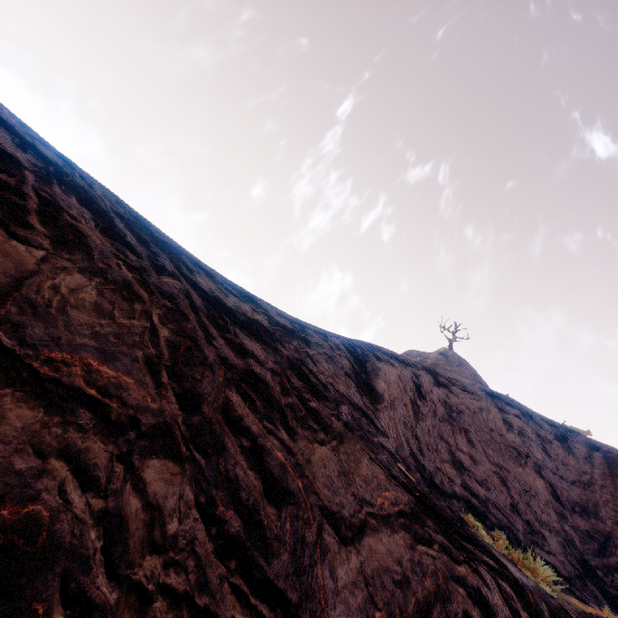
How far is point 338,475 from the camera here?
3033mm

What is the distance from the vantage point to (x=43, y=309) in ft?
5.66

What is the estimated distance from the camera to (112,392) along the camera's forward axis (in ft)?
5.70

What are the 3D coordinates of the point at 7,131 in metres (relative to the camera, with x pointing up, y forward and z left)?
(1.54, 2.68, 2.62)

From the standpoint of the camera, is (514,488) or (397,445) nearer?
(397,445)

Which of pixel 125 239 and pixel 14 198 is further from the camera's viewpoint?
pixel 125 239

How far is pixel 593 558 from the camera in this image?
8578 millimetres

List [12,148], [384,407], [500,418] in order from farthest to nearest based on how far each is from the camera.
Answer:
[500,418]
[384,407]
[12,148]

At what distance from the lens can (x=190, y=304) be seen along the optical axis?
3221mm

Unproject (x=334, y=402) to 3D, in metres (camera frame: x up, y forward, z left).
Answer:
(-1.38, 4.57, -0.38)

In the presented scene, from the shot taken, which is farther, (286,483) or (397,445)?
(397,445)

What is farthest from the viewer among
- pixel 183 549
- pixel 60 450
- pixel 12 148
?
pixel 12 148

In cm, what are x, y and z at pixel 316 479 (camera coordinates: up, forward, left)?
(-153, 277, -6)

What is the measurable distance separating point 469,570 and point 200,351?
10.9 feet

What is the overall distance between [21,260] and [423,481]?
679 cm

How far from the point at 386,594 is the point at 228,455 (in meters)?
1.59

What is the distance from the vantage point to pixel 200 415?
2.21 meters

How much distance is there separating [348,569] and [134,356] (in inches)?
85.2

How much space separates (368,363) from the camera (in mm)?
7770

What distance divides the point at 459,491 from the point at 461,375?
50.6 feet

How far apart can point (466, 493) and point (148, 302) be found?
848cm

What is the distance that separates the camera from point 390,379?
27.0 ft

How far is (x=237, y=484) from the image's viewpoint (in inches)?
81.1
